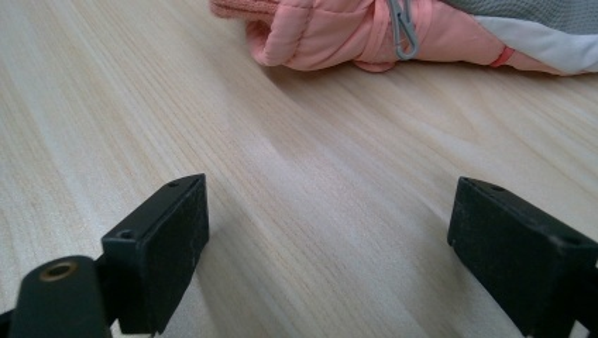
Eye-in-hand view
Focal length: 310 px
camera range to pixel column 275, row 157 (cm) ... 11.9
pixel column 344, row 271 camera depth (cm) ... 9.9
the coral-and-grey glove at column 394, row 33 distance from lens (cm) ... 11.6
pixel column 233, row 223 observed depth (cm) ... 10.6
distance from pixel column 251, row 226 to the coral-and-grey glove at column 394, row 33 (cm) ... 8.9
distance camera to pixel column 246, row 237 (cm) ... 10.4
